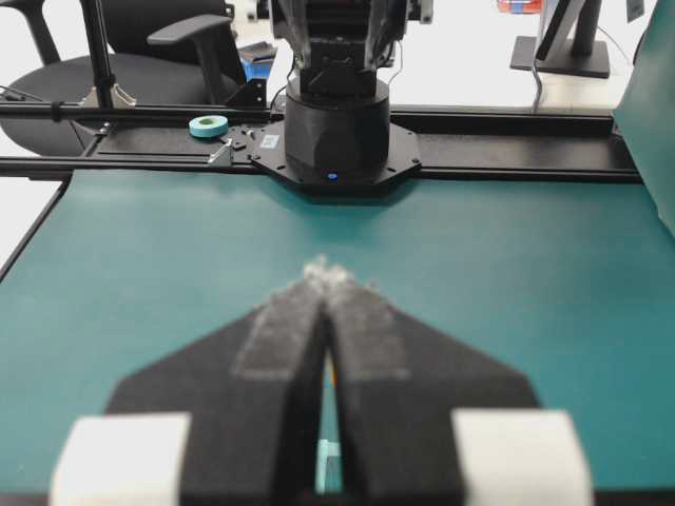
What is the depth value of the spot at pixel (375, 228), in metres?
0.52 m
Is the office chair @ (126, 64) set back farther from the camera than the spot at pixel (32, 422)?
yes
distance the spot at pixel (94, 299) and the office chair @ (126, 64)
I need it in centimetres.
82 cm
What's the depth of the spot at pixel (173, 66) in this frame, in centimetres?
115 cm
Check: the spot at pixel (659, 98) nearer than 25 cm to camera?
no
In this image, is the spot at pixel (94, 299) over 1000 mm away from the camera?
no
